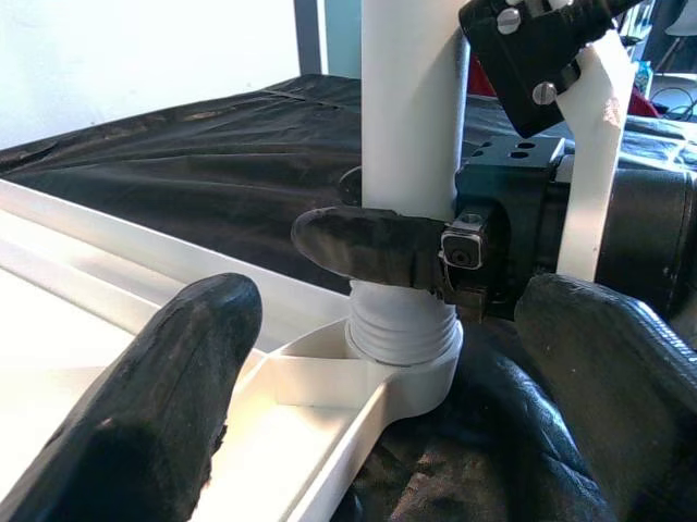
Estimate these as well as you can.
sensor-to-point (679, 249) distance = 11.8 cm
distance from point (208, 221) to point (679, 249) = 30.6 cm
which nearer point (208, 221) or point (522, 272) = point (522, 272)
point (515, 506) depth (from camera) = 16.3 cm
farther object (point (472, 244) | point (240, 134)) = point (240, 134)
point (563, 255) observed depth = 12.7 cm
